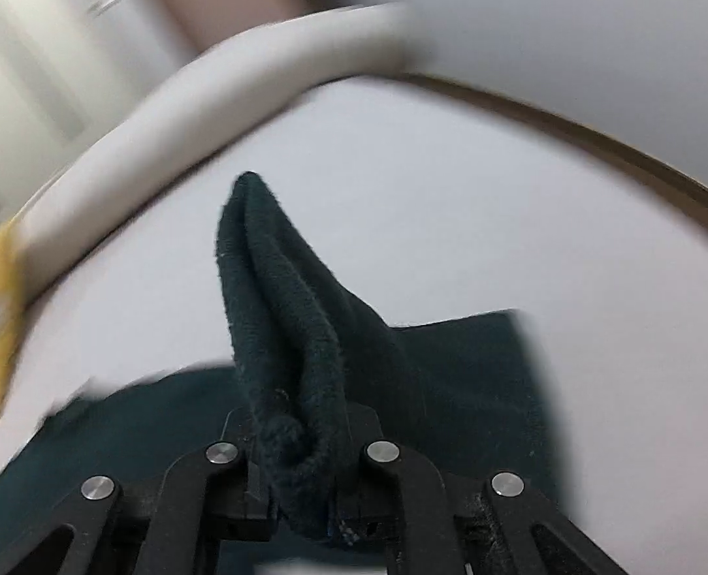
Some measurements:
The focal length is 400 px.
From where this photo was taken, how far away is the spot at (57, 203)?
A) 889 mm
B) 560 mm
B) 560 mm
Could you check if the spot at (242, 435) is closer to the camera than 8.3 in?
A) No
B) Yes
B) Yes
